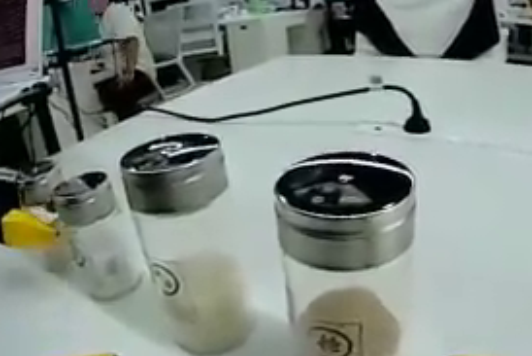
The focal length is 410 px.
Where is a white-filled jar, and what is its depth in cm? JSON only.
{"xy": [175, 178], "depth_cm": 18.3}
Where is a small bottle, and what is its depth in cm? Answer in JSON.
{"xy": [105, 271], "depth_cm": 27.0}
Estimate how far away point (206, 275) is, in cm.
20.7
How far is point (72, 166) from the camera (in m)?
0.551
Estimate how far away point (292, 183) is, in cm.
15.2
